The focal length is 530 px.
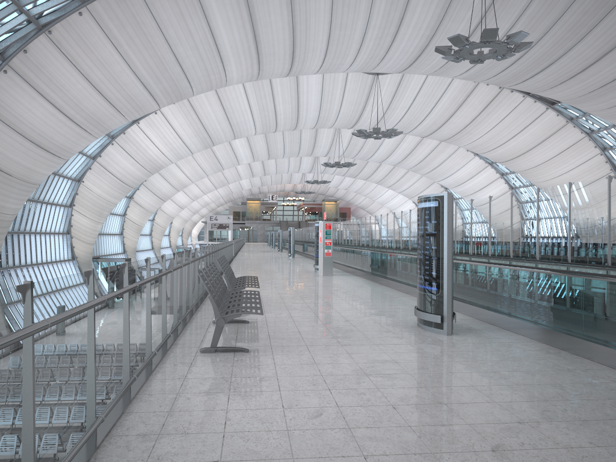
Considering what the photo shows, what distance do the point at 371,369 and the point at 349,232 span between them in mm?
22867

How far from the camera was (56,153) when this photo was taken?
2914 centimetres

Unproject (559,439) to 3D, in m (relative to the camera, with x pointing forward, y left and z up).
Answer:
(3.40, -1.61, -1.33)

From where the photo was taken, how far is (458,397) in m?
4.29

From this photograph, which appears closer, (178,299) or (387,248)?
(178,299)

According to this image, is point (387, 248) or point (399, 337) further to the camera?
point (387, 248)

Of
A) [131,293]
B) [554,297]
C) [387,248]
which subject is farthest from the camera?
[387,248]

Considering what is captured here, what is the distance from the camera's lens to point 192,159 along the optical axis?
6194 centimetres

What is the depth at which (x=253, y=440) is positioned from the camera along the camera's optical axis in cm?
336

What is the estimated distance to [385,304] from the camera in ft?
33.8

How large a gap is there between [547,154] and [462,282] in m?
44.4

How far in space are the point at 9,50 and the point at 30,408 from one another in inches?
1001

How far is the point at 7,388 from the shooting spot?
7.42 feet

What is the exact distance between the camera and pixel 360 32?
28.4 meters

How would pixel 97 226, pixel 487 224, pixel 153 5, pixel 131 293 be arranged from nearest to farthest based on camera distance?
pixel 131 293
pixel 487 224
pixel 153 5
pixel 97 226

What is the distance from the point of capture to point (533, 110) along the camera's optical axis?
45.0 m

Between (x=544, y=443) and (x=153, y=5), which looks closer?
(x=544, y=443)

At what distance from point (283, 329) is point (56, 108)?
2381 cm

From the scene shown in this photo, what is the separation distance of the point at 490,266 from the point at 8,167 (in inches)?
1049

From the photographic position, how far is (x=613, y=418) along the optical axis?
3812 millimetres

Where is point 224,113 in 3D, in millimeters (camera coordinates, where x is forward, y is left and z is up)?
(44290, 6967, 9714)

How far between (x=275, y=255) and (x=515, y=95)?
24463 mm

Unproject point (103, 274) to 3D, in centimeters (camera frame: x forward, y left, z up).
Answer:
(373, 143, -30)
